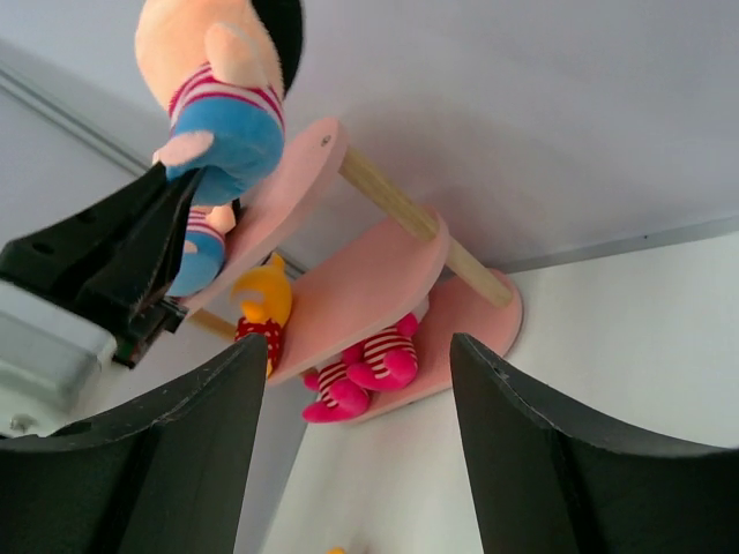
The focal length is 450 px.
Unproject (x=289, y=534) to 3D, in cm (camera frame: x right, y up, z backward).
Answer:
(-13.0, -41.2, -72.7)

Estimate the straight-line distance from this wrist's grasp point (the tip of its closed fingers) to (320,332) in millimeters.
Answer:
456

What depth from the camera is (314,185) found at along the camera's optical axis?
420 mm

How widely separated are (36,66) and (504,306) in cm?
74.5

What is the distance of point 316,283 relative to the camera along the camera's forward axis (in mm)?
684

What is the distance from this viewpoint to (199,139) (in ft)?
0.742

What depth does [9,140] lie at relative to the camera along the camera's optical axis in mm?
667

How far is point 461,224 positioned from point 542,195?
0.133 meters

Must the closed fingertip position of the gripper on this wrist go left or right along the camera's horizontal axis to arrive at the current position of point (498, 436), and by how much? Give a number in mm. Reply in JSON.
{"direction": "right", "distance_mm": 32}

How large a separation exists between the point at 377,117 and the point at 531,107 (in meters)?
0.178

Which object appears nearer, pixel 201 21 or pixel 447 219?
pixel 201 21

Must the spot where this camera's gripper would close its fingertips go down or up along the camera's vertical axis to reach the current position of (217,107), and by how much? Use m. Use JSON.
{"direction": "up", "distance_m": 0.109}

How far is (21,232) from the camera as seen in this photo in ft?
2.163

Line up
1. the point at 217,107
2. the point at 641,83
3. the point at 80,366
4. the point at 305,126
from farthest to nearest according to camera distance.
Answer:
the point at 305,126
the point at 641,83
the point at 217,107
the point at 80,366

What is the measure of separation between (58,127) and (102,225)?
66.2 cm

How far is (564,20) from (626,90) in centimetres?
9.3

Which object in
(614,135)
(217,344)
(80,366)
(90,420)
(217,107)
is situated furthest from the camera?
(217,344)

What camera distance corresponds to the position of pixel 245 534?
790 millimetres

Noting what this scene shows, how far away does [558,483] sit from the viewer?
68 millimetres

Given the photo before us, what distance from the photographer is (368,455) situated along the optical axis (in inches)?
27.32

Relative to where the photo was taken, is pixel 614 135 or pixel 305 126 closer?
pixel 614 135

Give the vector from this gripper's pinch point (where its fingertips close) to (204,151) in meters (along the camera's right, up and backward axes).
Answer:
(-0.080, 0.086, -0.081)

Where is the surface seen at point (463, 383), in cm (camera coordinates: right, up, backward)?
(2.7, -3.0, -13.1)

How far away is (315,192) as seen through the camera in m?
0.423

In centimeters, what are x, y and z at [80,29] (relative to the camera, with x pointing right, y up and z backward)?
(-36.0, 31.3, -55.7)

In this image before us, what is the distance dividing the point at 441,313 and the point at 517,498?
62.1 cm
